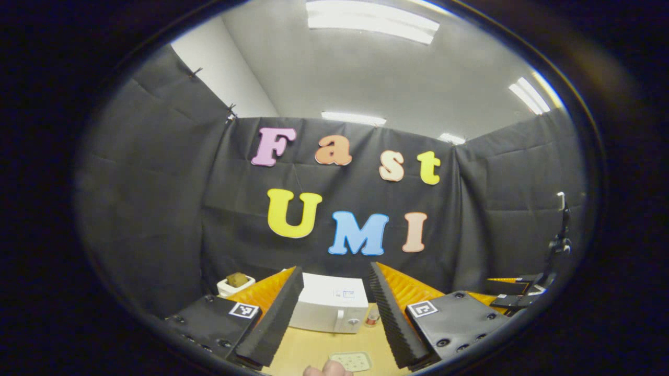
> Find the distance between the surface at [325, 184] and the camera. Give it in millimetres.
Its depth is about 1132mm.
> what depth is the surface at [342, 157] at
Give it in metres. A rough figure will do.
Its depth is about 1.20m.
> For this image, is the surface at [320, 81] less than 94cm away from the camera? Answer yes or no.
No
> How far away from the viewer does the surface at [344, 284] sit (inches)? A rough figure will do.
Close to 28in.
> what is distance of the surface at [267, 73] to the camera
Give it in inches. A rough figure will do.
71in or so.
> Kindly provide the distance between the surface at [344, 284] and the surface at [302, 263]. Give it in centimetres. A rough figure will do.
About 39cm, straight-line.
